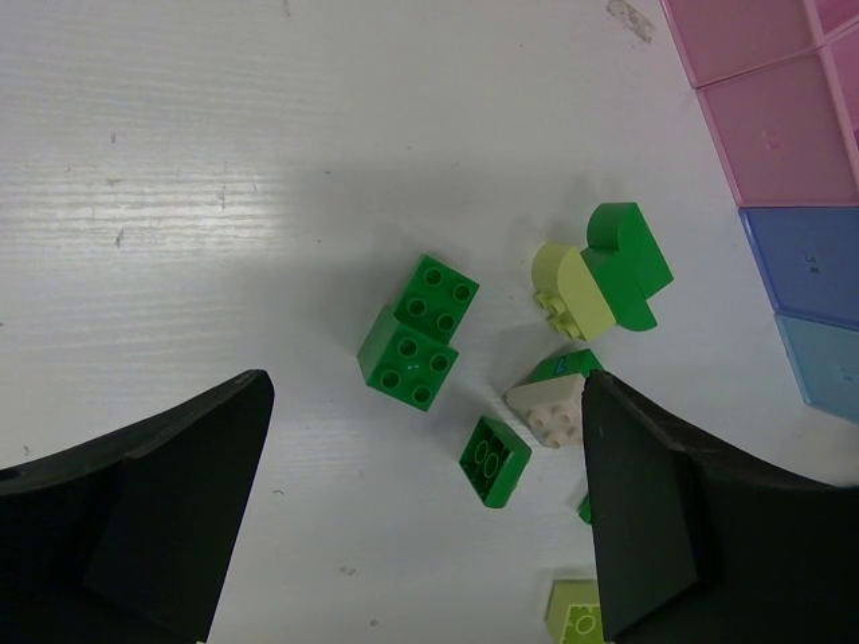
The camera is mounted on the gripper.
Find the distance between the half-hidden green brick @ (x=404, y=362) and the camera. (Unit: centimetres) Around 23.1 centimetres
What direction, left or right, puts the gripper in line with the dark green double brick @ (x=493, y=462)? Right
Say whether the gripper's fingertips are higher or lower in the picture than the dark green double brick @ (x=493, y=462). Higher
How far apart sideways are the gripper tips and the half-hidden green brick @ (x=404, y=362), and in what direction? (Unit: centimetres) Left by 0.5 centimetres
